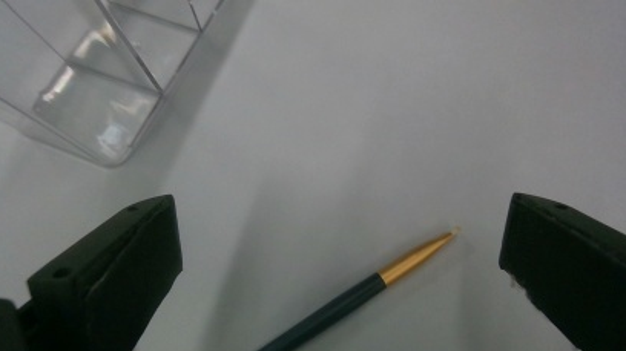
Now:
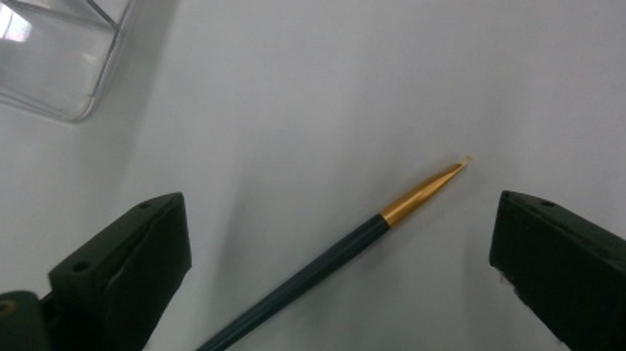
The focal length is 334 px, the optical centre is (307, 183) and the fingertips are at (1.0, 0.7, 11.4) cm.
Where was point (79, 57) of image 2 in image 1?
[125, 114]
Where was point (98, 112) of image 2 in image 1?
[132, 161]
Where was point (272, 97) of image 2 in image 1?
[286, 159]
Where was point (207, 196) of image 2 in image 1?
[218, 241]
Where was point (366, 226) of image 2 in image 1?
[364, 283]
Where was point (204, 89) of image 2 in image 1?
[228, 149]
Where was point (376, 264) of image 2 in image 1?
[373, 321]
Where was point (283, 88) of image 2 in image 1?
[296, 152]
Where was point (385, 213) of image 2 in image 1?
[383, 273]
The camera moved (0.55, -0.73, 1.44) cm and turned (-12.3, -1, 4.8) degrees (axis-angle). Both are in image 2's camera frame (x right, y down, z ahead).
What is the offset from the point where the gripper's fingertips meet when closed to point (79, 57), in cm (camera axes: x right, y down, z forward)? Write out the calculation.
In image 1: (125, 114)
Lens distortion: small
Without the rotation = (125, 114) rotated by (12.3, 1, -4.8) degrees = (112, 52)
Disparity in x = 112 − 79 = 33 px
Pixels from centre = 112 − 307 = -195 px
Depth = (focal length × move right − pixels from centre × move ahead) / disparity = (334 × 0.55 − (-195) × 1.44) / 33 = (183.7 − (-280.8)) / 33 = 464.5 / 33 = 14.1 cm
Right of the camera ≈ -9.8 cm
Down from the camera ≈ -5.4 cm
Offset = (right, down, depth) − fingertips = (-9.8, -5.4, 14.1) − (1.0, 0.7, 11.4) = (-10.8, -6.1, 2.7) cm
Between the fingers? no
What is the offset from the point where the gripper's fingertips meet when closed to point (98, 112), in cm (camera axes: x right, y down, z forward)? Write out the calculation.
In image 1: (132, 161)
Lens distortion: small
Without the rotation = (132, 161) rotated by (12.3, 1, -4.8) degrees = (129, 103)
Disparity in x = 129 − 98 = 31 px
Pixels from centre = 129 − 307 = -178 px
Depth = (focal length × move right − pixels from centre × move ahead) / disparity = (334 × 0.55 − (-178) × 1.44) / 31 = (183.7 − (-256.32)) / 31 = 440.02 / 31 = 14.2 cm
Right of the camera = (x − centre x) × depth / focal length = (98 − 307) × 14.2 / 334 = -8.9 cm
Down from the camera = (y − centre y) × depth / focal length = (112 − 183) × 14.2 / 334 = -3.0 cm
Offset = (right, down, depth) − fingertips = (-8.9, -3.0, 14.2) − (1.0, 0.7, 11.4) = (-9.9, -3.7, 2.8) cm
Between the fingers? no
